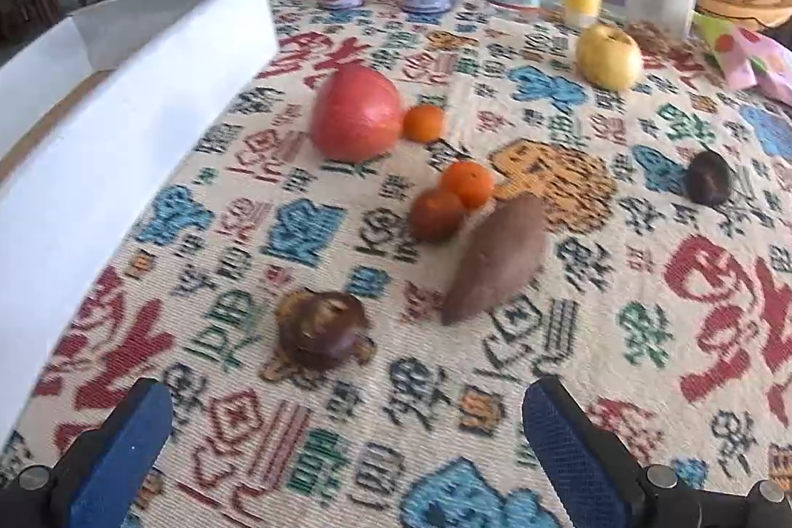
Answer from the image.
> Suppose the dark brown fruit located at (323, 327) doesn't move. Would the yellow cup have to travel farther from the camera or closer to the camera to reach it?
closer
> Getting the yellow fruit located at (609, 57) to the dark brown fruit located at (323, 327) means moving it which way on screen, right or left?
left
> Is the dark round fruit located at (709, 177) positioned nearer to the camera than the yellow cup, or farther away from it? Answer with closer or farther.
closer
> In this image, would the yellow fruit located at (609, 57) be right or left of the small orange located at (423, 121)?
right
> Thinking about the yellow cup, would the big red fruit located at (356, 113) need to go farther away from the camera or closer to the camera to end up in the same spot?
farther
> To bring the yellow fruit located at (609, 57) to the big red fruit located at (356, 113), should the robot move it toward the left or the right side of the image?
left
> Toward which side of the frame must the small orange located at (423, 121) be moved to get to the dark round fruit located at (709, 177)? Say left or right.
right
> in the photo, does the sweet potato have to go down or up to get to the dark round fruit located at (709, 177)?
up
